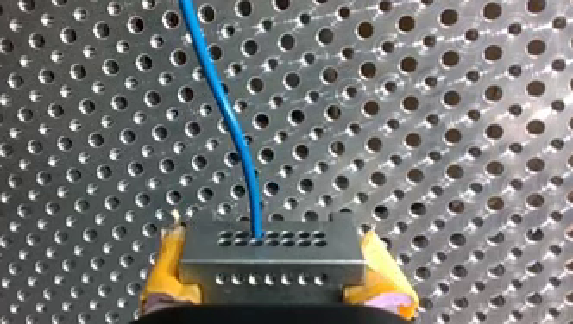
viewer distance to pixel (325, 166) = 30 cm
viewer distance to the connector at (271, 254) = 12 cm
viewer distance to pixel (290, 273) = 12 cm
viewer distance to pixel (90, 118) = 30 cm
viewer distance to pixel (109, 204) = 32 cm
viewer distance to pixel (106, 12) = 28 cm
